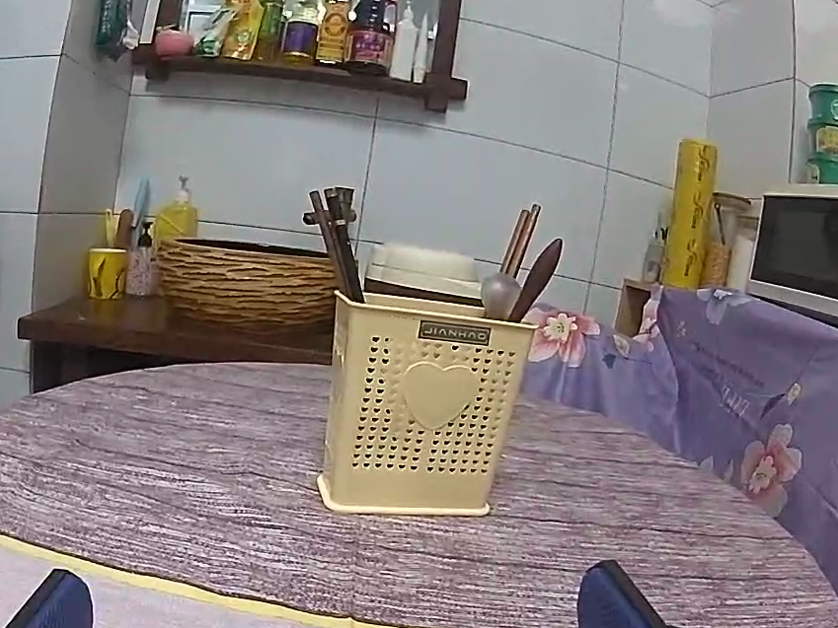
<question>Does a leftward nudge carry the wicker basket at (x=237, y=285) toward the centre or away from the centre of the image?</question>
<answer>Away from the centre</answer>
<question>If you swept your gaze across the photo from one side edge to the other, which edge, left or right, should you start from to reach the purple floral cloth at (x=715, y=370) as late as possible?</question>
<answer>Left</answer>
